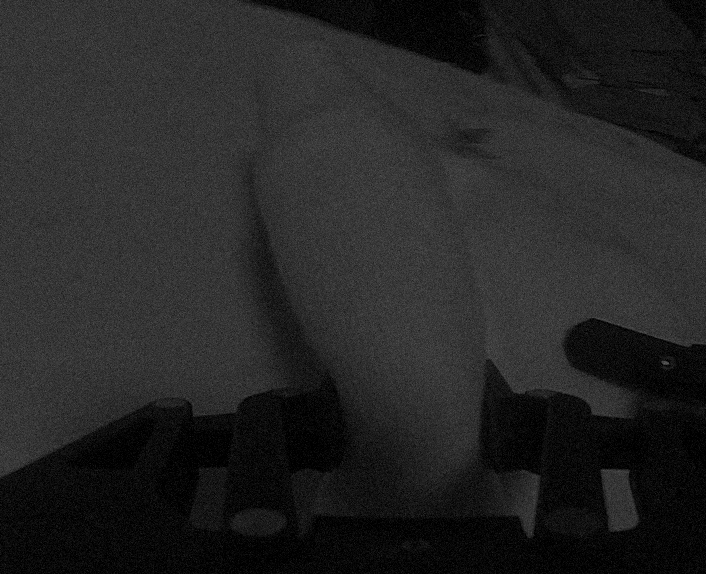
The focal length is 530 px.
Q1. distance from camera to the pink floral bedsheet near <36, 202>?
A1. 23.0 cm.

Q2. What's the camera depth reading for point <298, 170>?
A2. 15.9 cm or so.

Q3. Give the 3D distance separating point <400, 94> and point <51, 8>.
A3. 29.3 cm or so.

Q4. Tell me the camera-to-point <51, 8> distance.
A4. Somewhere near 32.1 cm.

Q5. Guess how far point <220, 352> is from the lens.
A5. About 22.8 cm.

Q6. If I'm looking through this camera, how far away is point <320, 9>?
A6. About 94.0 cm from the camera.

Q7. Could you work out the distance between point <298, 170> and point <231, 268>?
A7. Just about 10.9 cm.

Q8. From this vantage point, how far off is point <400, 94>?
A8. 40.0 cm, roughly.

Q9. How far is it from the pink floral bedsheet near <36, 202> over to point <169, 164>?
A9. ~7.9 cm

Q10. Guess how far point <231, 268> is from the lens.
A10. Looks like 25.6 cm.

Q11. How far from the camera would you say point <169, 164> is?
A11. Somewhere near 27.8 cm.

